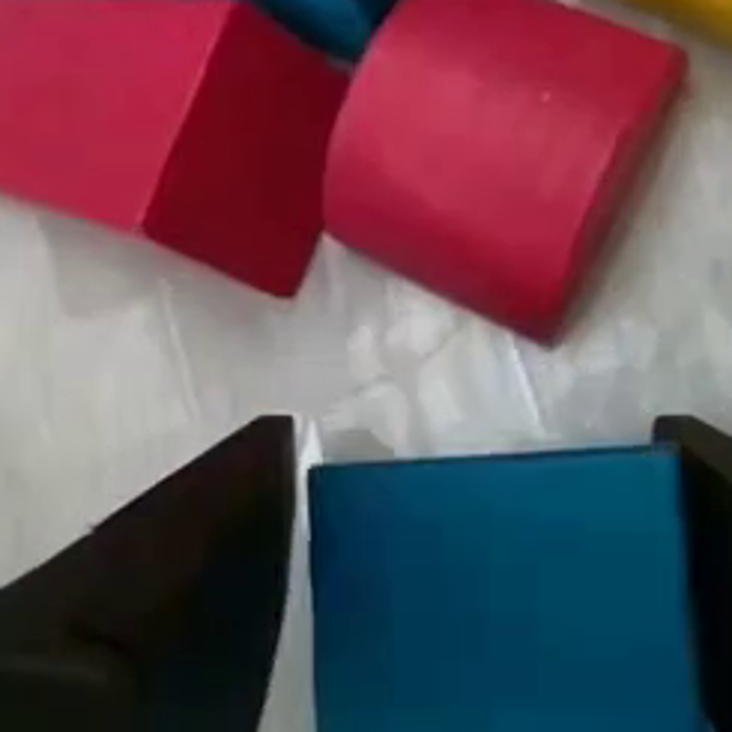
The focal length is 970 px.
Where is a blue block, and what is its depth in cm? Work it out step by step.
Position in the image: (503, 599)
Opposite edges: (318, 631), (688, 612)
Span in pixels = √((688 − 318)² + (631 − 612)²) = 370 px
True span ≈ 3.4 cm
Distance = focal length × true span / span in pixels = 970 × 3.4 / 370 = 8.9 cm
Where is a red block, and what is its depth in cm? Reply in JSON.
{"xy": [138, 109], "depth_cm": 10.7}
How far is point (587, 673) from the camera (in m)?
0.083
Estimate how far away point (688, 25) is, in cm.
11.4
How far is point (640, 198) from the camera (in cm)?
11.5
